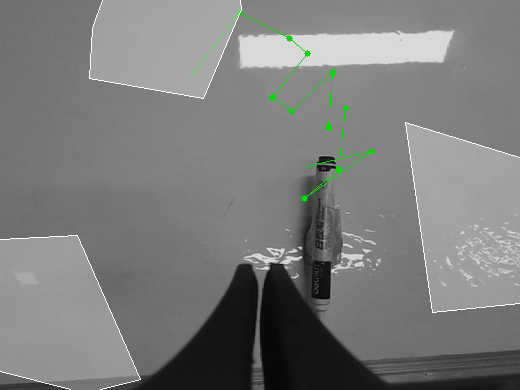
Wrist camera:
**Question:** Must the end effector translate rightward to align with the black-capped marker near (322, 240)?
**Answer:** yes

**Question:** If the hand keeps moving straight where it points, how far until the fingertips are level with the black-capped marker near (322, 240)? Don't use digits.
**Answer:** seven inches

